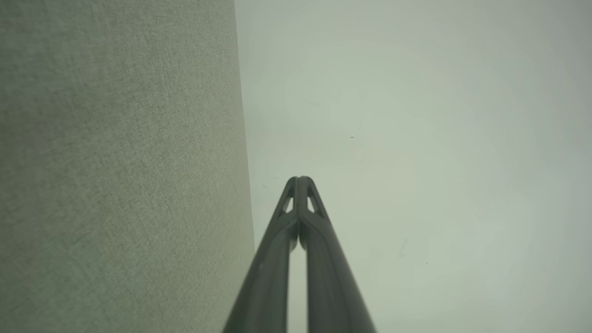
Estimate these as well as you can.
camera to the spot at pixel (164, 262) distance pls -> 16.5 centimeters
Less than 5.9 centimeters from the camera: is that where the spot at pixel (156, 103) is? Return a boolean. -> False
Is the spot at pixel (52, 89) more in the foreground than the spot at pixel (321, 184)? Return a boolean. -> True
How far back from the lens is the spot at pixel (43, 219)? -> 8.7 centimeters
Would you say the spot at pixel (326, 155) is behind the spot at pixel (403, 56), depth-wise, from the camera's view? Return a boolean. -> True
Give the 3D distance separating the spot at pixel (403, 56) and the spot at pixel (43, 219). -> 58.5 centimeters
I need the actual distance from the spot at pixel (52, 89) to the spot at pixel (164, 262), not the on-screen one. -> 13.0 centimeters
